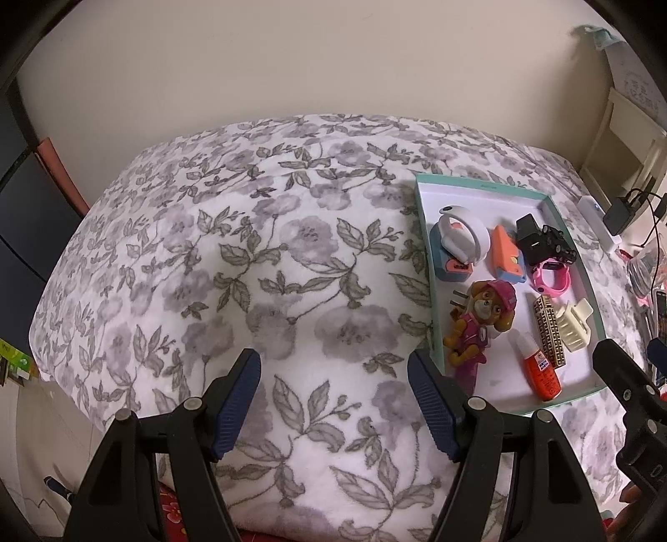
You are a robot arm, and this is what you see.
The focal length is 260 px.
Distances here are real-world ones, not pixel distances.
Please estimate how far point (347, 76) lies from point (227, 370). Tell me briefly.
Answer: approx 578 mm
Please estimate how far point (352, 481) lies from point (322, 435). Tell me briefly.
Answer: approx 50 mm
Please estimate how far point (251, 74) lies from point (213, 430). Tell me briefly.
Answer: approx 667 mm
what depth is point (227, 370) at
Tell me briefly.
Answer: Point (227, 370) sits about 225 mm away.
